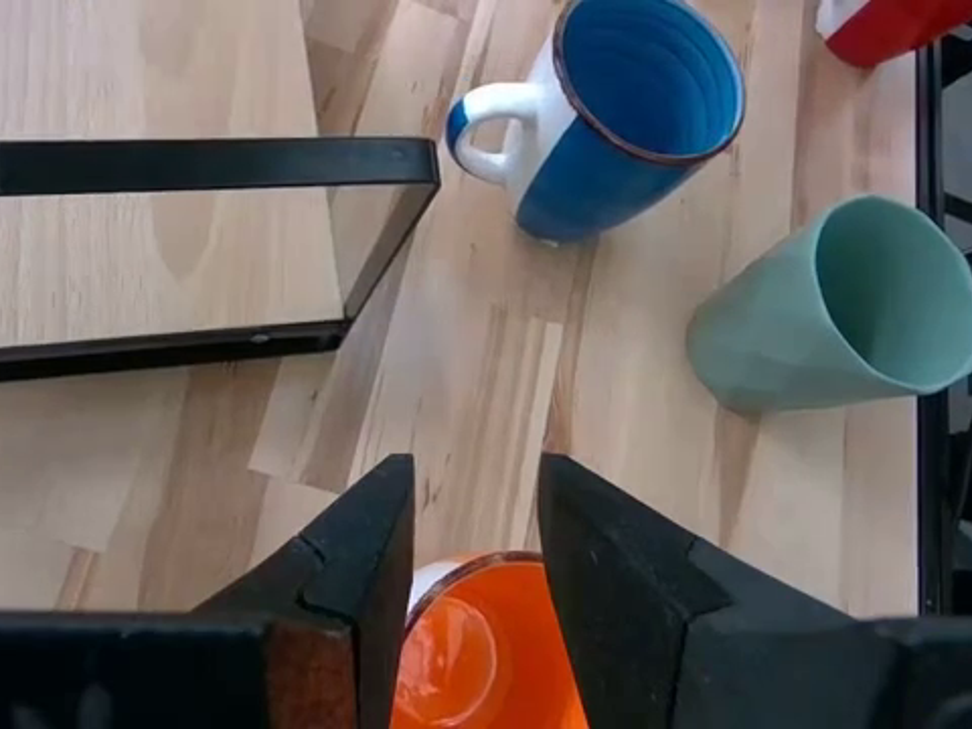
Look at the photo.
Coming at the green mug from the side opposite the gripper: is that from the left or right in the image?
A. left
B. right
B.
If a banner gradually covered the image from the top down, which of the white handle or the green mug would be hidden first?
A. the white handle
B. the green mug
A.
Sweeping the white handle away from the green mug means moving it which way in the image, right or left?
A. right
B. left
B.
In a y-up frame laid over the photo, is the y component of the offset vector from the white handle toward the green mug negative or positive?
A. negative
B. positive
A.
